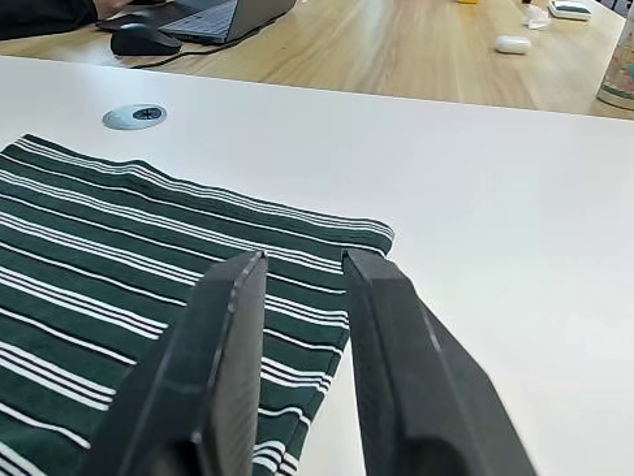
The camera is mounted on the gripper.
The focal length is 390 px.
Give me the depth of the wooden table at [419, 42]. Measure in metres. 0.66 metres.
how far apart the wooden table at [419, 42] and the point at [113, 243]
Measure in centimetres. 61 centimetres.
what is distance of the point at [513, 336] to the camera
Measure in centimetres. 20 centimetres.
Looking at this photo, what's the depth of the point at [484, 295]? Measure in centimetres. 22 centimetres.
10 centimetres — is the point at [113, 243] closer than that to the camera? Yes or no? No.
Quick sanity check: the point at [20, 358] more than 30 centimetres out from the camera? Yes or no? No.
